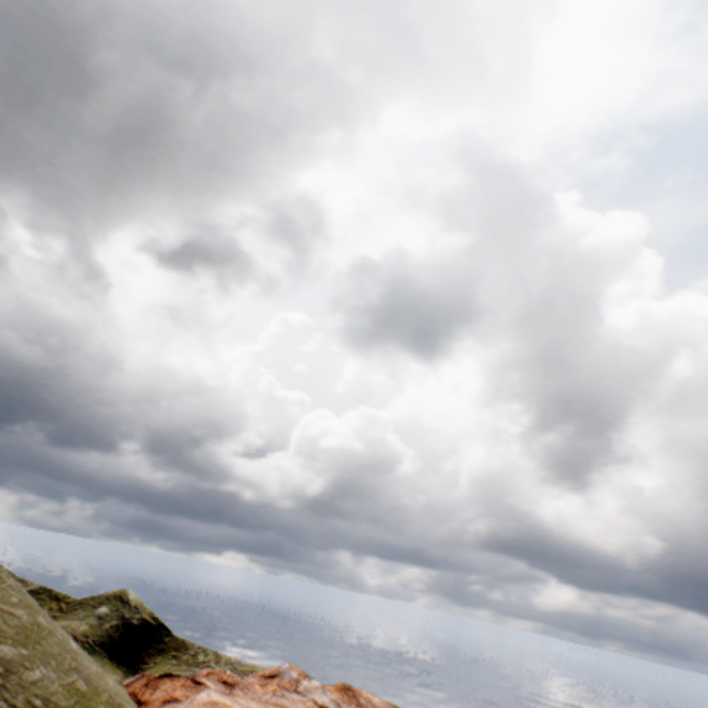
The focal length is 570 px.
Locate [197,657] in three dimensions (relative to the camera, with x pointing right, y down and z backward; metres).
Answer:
(-11.63, 22.45, -38.60)

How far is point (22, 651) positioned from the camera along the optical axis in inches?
781

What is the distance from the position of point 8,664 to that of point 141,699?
29.5 ft

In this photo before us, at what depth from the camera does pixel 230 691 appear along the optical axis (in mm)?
28084

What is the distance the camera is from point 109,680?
24899mm

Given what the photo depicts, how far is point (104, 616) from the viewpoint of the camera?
1526 inches

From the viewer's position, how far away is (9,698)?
17343 mm

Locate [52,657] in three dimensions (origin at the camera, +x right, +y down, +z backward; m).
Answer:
(-12.46, 12.61, -20.89)

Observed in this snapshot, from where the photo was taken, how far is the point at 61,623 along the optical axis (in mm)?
35728

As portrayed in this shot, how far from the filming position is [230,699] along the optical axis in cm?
2649

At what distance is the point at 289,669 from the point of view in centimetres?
3509

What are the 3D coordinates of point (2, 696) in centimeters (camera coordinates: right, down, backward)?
(-1218, 1195, -1719)

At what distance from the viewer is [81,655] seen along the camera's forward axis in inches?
936
